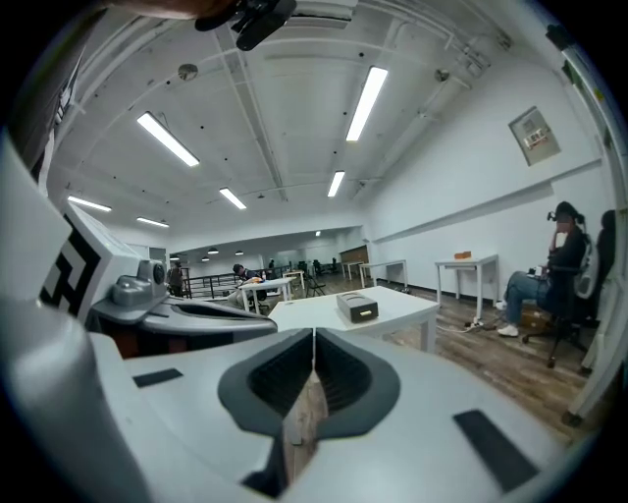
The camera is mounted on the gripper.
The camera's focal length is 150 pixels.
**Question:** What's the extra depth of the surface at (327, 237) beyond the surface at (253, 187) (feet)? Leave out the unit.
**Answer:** 6.2

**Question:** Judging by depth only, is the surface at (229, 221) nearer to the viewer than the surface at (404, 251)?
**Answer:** no

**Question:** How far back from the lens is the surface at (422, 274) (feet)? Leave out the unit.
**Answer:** 9.5

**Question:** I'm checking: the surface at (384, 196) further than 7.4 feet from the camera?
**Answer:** yes

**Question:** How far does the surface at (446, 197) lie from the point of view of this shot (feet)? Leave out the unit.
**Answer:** 6.3

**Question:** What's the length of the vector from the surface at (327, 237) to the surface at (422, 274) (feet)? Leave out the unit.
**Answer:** 12.3

